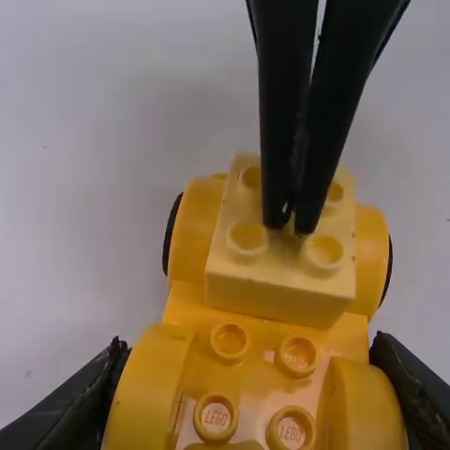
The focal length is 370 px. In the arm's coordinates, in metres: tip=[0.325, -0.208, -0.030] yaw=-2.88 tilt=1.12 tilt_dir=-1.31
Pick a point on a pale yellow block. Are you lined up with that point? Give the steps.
Pale yellow block: pixel (280, 291)
Where the gripper would land if it went straight down: (234, 361)
Error right in the picture ~ 0.010 m
Error up in the picture ~ 0.009 m
Picture right, in the arm's axes = (cos(yaw), sin(yaw)) = (cos(-2.88), sin(-2.88)) = (-0.966, -0.259)
Picture up, in the arm's axes = (-sin(yaw), cos(yaw)) = (0.259, -0.966)
Move = error right * picture right + error up * picture up = 0.010 * (-0.966, -0.259) + 0.009 * (0.259, -0.966) = (-0.007, -0.011) m
New position = tip + move = (0.325, -0.208) + (-0.007, -0.011) = (0.318, -0.219) m
Distance to move = sqrt((-0.007)**2 + (-0.011)**2) = 0.013 m
Lined up (within 0.02 m)? 0.013 < 0.02, so yes
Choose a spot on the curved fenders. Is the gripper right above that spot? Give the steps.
Curved fenders: pixel (151, 380)
Where the gripper would land if it went straight down: (234, 361)
Error right in the picture ~ -0.016 m
Error up in the picture ~ -0.011 m
Picture right, in the arm's axes = (cos(yaw), sin(yaw)) = (cos(-2.88), sin(-2.88)) = (-0.966, -0.259)
Picture up, in the arm's axes = (-sin(yaw), cos(yaw)) = (0.259, -0.966)
Move = error right * picture right + error up * picture up = -0.016 * (-0.966, -0.259) + (-0.011) * (0.259, -0.966) = (0.013, 0.015) m
New position = tip + move = (0.325, -0.208) + (0.013, 0.015) = (0.338, -0.193) m
Distance to move = sqrt(0.013**2 + 0.015**2) = 0.01985 m
Lined up (within 0.02 m)? 0.01985 < 0.02, so yes
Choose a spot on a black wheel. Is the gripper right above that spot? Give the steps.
Black wheel: pixel (168, 246)
Where the gripper would land if it went straight down: (234, 361)
Error right in the picture ~ -0.018 m
Error up in the picture ~ 0.028 m
Picture right, in the arm's axes = (cos(yaw), sin(yaw)) = (cos(-2.88), sin(-2.88)) = (-0.966, -0.259)
Picture up, in the arm's axes = (-sin(yaw), cos(yaw)) = (0.259, -0.966)
Move = error right * picture right + error up * picture up = -0.018 * (-0.966, -0.259) + 0.028 * (0.259, -0.966) = (0.025, -0.022) m
New position = tip + move = (0.325, -0.208) + (0.025, -0.022) = (0.350, -0.230) m
Distance to move = sqrt(0.025**2 + (-0.022)**2) = 0.033 m
Lined up (within 0.02 m)? 0.033 >= 0.02, so no
